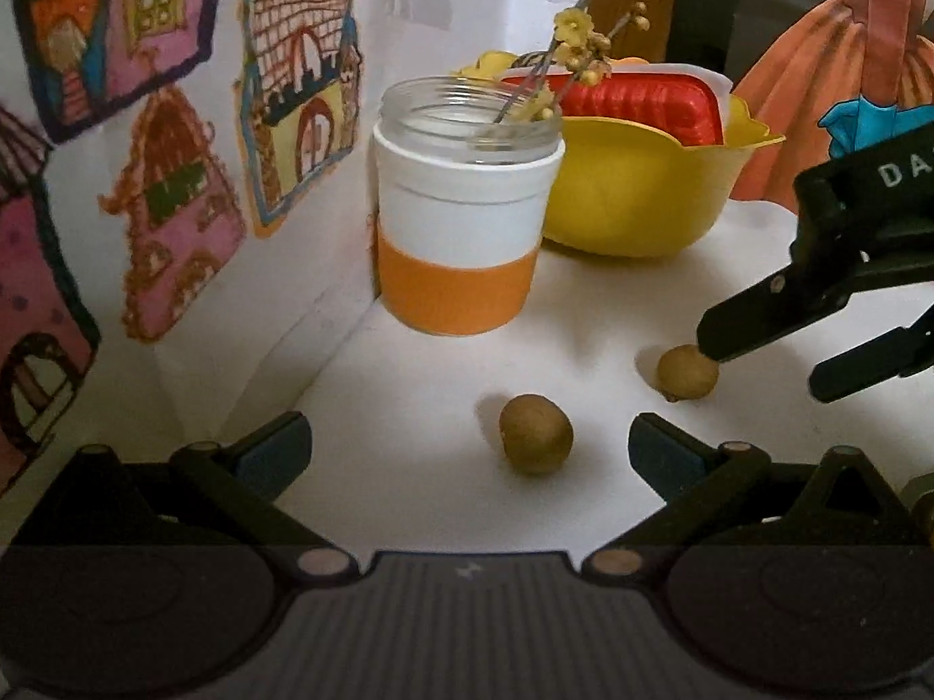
From the image, the width of the brown round fruit at pixel [534, 428] is estimated at 2.6 centimeters.
